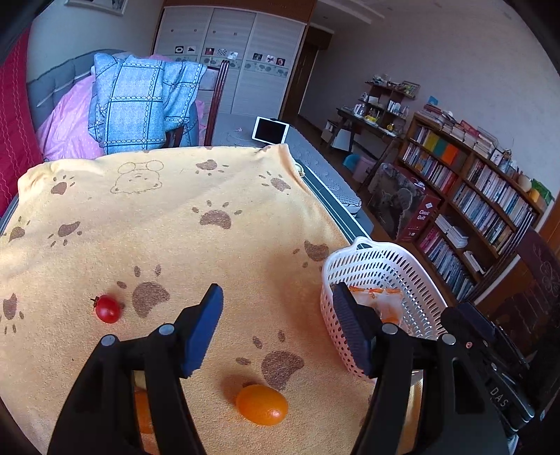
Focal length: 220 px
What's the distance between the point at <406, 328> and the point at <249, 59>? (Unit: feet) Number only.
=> 12.2
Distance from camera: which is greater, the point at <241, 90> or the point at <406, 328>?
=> point at <241, 90>
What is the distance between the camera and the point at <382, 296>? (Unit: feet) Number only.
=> 0.7
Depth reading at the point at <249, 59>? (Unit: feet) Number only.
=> 8.4
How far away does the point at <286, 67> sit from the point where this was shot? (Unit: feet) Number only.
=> 9.0
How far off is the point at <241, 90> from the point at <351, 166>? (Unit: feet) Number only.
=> 6.9
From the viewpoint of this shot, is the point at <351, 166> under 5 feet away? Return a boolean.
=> False
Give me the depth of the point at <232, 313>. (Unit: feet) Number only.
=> 0.7
